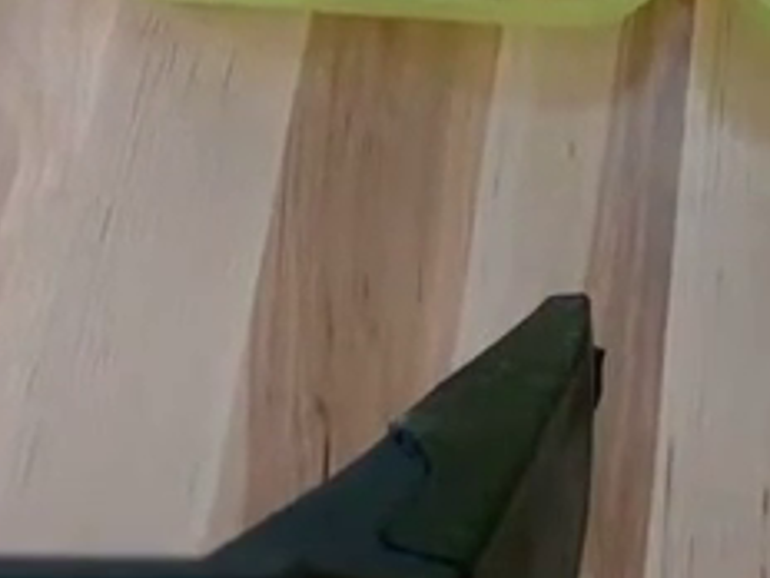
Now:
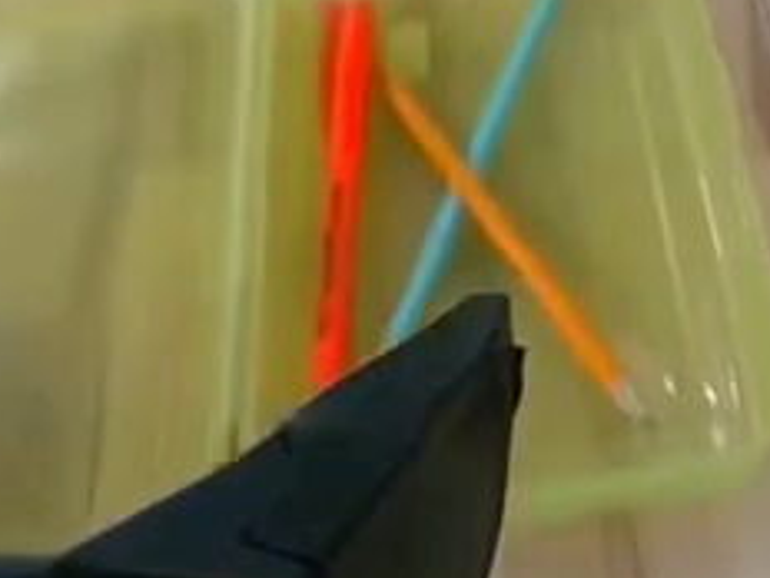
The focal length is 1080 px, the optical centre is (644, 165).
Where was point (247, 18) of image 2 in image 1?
out of view
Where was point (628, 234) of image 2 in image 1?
out of view
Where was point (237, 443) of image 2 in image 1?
out of view
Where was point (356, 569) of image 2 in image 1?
on the gripper
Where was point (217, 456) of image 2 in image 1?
out of view
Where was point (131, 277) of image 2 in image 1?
out of view
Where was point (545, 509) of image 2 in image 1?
out of view
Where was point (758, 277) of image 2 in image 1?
out of view
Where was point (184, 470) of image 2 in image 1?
out of view
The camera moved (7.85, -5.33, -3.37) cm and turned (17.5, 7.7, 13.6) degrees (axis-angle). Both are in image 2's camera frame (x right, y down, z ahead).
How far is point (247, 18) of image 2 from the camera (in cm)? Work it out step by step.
Same point in image 1: out of view, so can't triangulate
Estimated depth ≈ 38.5 cm
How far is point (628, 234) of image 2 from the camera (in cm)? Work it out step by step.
Same point in image 1: out of view, so can't triangulate
Estimated depth ≈ 34.1 cm
